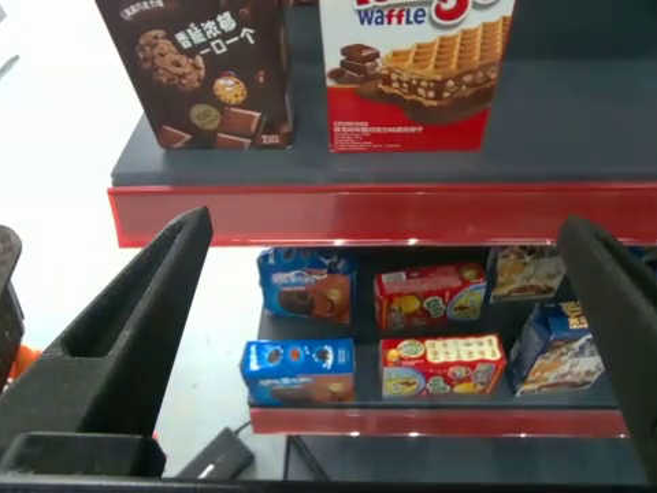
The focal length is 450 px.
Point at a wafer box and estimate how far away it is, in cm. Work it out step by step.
Pixel: (414, 52)
Endpoints: (326, 76), (497, 76)
Apparent size = 497 − 326 = 171 px
Real size ≈ 9.0 cm
Depth = focal length × real size / apparent size = 450 × 9.0 / 171 = 23.7 cm
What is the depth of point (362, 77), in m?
0.236
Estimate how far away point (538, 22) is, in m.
0.400
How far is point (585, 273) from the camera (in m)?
0.111
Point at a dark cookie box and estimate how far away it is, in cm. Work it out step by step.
Pixel: (201, 48)
Endpoints: (129, 74), (286, 74)
Apparent size = 286 − 129 = 157 px
Real size ≈ 8.7 cm
Depth = focal length × real size / apparent size = 450 × 8.7 / 157 = 24.9 cm
